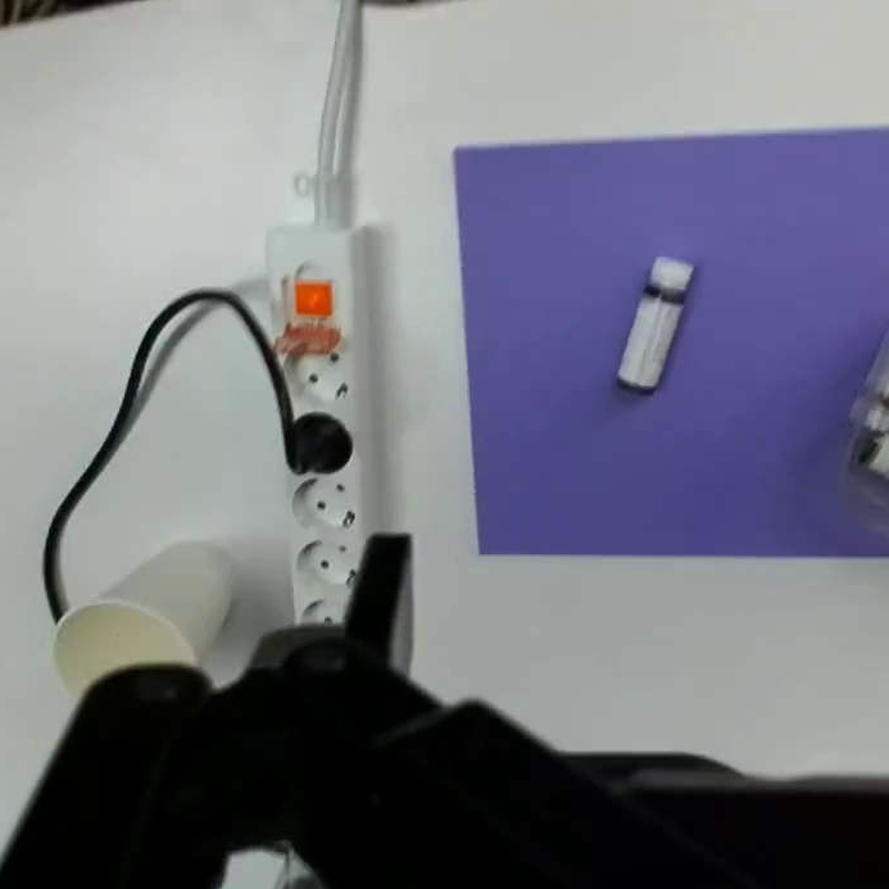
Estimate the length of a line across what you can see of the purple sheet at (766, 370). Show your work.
Real size ≈ 25.6 cm
Edges: (756, 134), (774, 556)
Apparent size = √((774 − 756)² + (556 − 134)²) = 422 px
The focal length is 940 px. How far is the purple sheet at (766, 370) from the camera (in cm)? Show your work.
Distance = focal length × real size ÷ apparent size = 940 × 25.6 ÷ 422 = 57.0 cm
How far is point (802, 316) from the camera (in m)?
0.546
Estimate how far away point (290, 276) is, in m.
0.528
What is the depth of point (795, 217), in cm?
52.8
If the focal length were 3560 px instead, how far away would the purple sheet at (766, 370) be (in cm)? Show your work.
Distance = focal length × real size ÷ apparent size = 3560 × 25.6 ÷ 422 = 216.0 cm
